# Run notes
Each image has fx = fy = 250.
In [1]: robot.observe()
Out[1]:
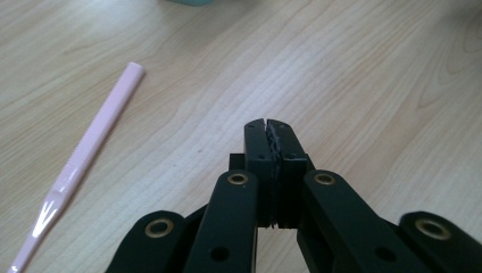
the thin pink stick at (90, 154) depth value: 7in
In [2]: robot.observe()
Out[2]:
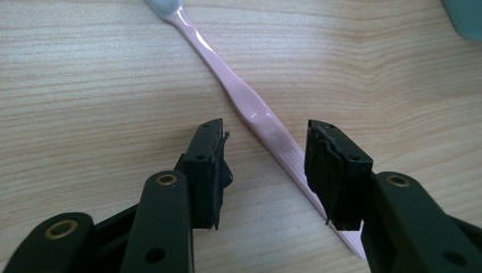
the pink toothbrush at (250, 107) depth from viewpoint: 5in
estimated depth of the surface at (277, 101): 5in
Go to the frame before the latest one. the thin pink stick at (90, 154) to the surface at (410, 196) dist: 9in
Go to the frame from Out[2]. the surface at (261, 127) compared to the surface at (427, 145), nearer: the surface at (261, 127)
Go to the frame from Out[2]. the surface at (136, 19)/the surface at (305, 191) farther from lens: the surface at (305, 191)
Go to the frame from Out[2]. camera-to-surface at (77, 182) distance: 4in
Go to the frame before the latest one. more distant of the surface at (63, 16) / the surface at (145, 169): the surface at (63, 16)
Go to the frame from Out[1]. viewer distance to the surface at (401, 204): 7in
